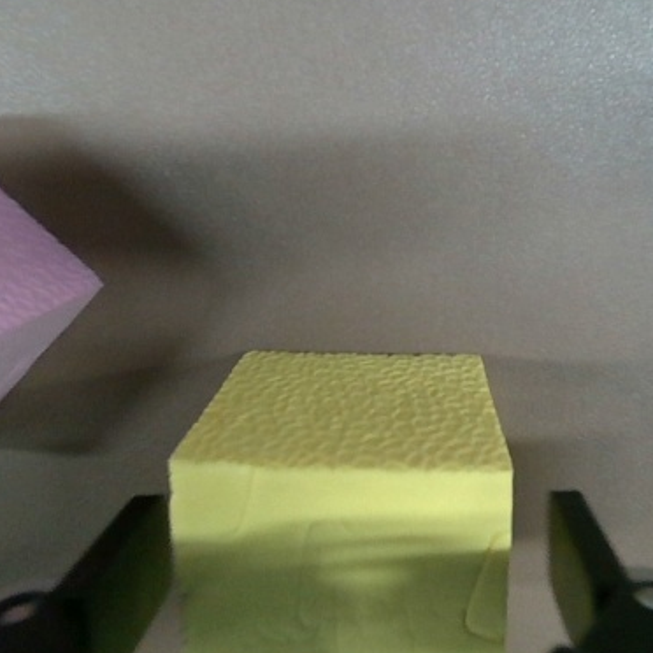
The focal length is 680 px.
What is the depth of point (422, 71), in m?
0.158
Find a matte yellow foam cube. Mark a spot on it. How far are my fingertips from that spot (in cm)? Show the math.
Where the fingertips would meet: at (359, 504), depth: about 16.4 cm
Matte yellow foam cube: at (343, 481), depth: about 11.6 cm
Ahead = object depth - fingertip depth = 11.6 - 16.4 = -4.8 cm
Right of the fingertips: about 0.0 cm
Down from the fingertips: about -2.1 cm
Total distance = sqrt(ahead^2 + right^2 + down^2) = sqrt((-4.8)^2 + 0.0^2 + (-2.1)^2) = 5.2 cm
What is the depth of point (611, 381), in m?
0.173
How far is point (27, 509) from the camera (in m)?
0.181
